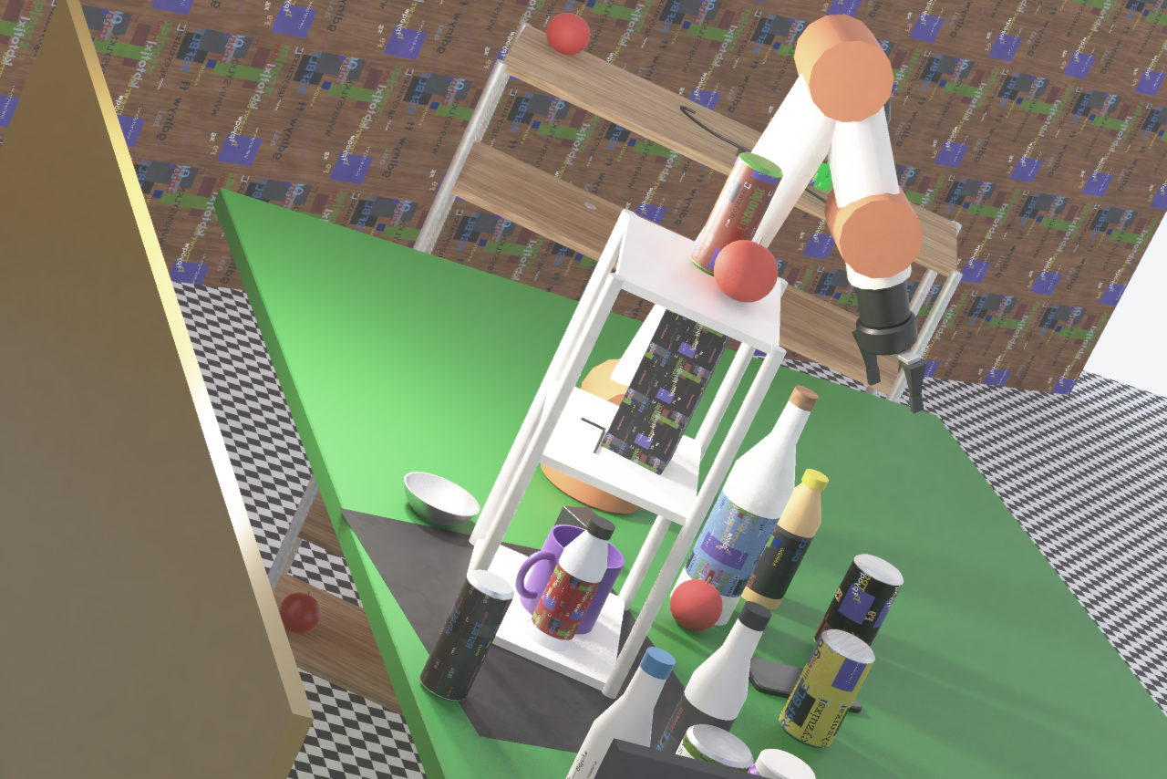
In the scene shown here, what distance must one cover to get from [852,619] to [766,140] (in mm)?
586

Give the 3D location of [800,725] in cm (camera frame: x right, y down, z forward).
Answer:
(24.3, 37.7, 357.6)

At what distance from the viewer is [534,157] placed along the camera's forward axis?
22.995 ft

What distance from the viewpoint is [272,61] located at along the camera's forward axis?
6.434 meters

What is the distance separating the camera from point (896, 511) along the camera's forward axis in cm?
442.8

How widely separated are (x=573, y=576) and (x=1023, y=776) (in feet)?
2.169

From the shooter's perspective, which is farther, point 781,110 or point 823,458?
point 823,458

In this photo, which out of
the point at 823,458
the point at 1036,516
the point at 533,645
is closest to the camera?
the point at 533,645

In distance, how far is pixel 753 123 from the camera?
7364mm

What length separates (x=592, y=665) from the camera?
11.504ft

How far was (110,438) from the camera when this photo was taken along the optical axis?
3.439m

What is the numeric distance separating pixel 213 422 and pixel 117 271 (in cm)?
49.4

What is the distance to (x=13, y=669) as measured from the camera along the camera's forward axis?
353.9cm

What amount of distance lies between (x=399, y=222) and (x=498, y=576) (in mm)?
3638

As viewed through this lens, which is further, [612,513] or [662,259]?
[612,513]

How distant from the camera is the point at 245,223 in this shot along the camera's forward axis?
14.281 feet

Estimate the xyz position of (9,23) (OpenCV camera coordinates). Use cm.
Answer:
(-108.2, -69.0, 601.4)
